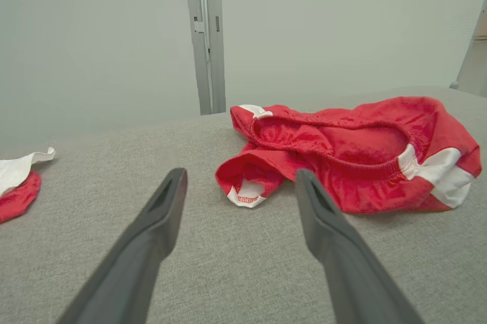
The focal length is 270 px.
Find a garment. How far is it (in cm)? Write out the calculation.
Pixel: (390, 153)
Edge pixels: (224, 162), (479, 151)
Size in pixels = sqrt((479 - 224)**2 + (162 - 151)**2) = 255 px
Real size ~ 24.1 cm
Depth = focal length * real size / size in pixels = 270 * 24.1 / 255 = 25.5 cm
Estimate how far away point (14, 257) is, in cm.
22.5
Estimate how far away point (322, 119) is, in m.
0.33
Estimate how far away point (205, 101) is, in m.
0.79
